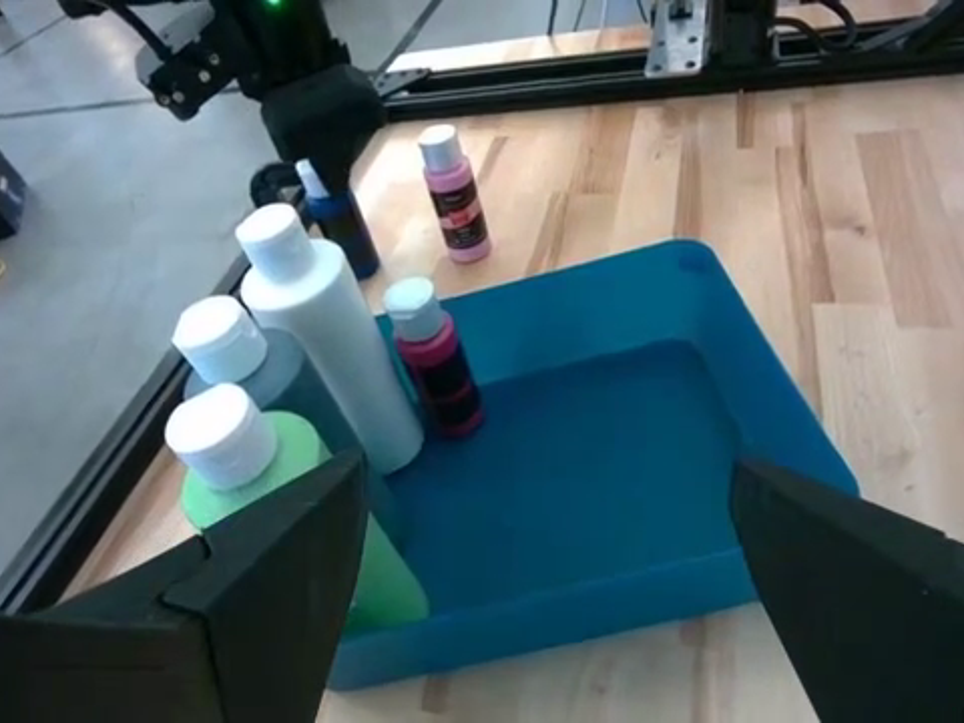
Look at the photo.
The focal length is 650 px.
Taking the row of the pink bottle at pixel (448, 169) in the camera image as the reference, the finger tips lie below it.
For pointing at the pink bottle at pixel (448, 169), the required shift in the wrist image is up.
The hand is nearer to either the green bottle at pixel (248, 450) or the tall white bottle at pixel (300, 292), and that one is the green bottle.
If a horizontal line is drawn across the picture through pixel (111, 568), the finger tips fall above it.
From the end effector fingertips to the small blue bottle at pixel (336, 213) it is 402 mm.
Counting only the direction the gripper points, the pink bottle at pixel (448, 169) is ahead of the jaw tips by 370 mm.
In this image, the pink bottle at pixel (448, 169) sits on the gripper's left.
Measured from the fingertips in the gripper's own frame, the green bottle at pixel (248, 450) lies 86 mm to the left, 38 mm down and 85 mm forward.
